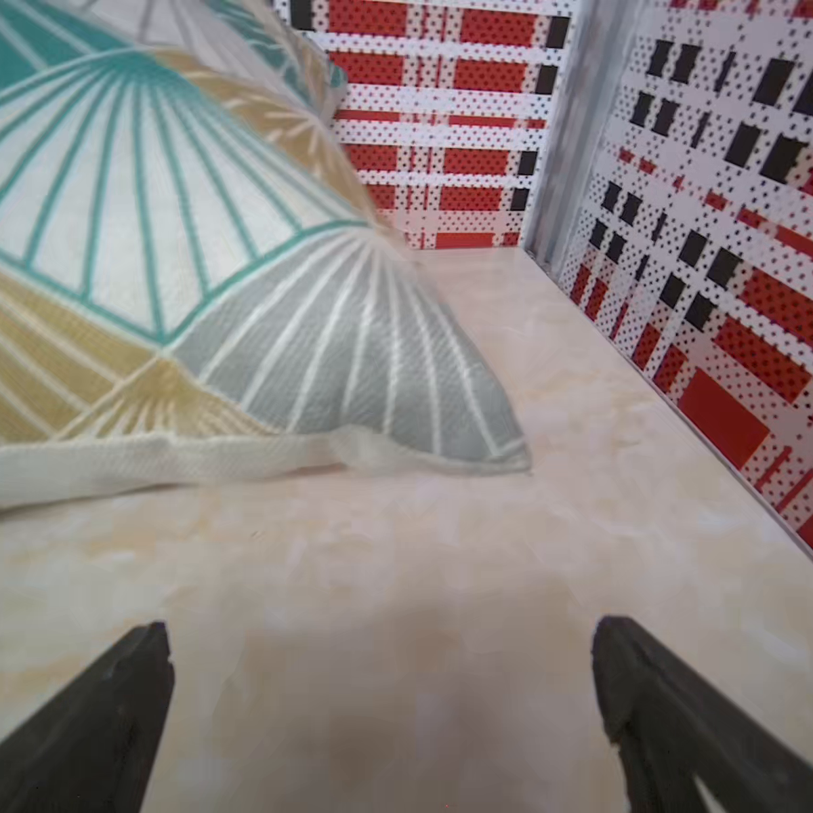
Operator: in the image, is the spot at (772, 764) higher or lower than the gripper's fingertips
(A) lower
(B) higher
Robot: A
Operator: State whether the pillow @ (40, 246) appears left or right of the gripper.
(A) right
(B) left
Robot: B
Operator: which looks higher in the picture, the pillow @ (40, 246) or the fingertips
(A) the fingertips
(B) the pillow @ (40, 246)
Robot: B
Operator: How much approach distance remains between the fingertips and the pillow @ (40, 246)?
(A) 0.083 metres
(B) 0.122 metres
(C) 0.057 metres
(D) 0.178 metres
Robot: C
